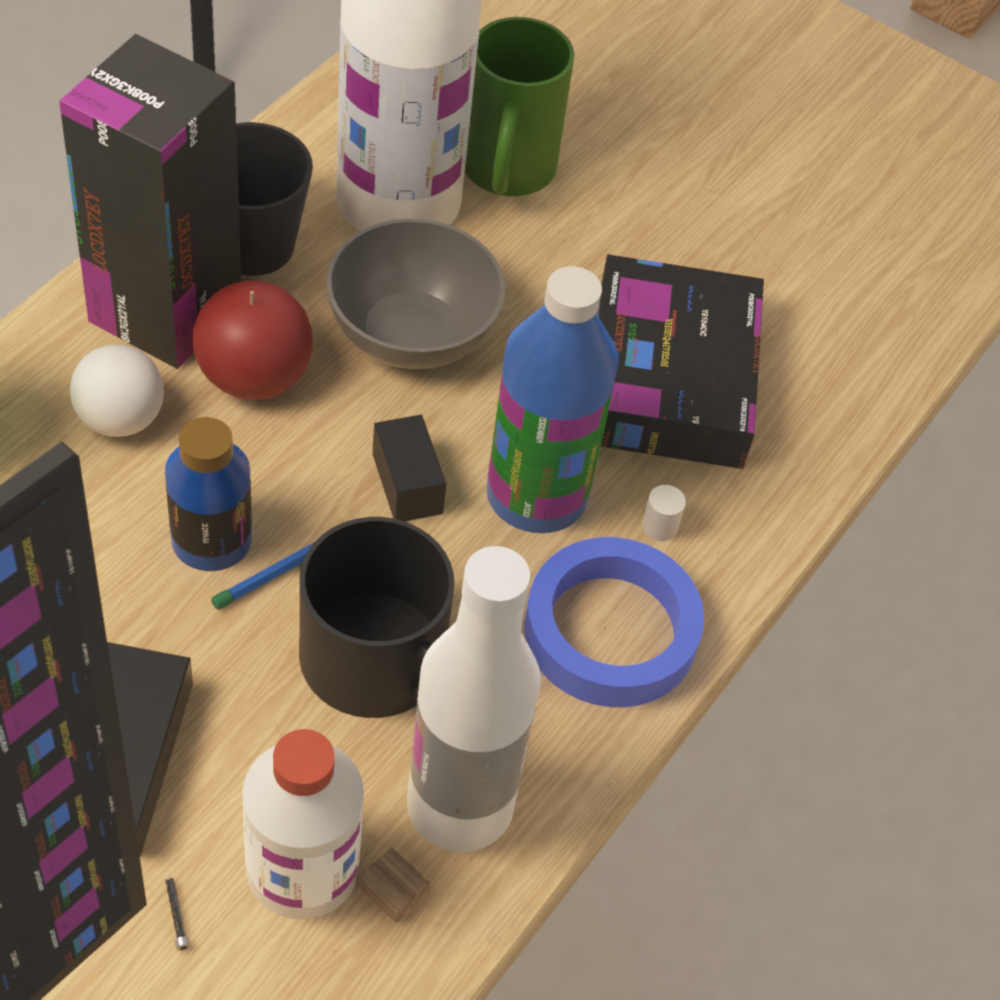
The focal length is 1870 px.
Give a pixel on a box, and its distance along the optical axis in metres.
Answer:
(682, 360), 1.200 metres

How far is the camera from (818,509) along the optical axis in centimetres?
118.7

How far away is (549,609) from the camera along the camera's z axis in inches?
43.14

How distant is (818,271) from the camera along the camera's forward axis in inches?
51.54

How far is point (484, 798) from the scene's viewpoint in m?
0.977

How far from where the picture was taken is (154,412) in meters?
1.150

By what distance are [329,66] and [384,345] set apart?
1.034ft

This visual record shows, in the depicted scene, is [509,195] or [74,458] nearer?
[74,458]

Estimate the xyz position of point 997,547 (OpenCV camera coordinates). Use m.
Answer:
(0.578, 0.055, 2.178)

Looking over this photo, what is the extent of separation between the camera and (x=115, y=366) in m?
1.131

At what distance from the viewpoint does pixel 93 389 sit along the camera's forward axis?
3.703 ft

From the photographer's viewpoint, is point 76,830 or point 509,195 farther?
point 509,195

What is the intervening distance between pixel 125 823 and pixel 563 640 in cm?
37.5

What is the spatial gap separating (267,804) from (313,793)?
0.027 metres

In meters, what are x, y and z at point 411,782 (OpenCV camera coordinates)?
(-0.048, 0.152, 1.009)

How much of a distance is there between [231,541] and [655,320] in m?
0.317

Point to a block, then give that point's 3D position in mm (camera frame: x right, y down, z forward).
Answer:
(393, 885), at (-57, 205, 997)

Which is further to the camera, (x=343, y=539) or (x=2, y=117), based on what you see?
(x=2, y=117)

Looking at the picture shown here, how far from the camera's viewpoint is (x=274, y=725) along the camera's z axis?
1.062m
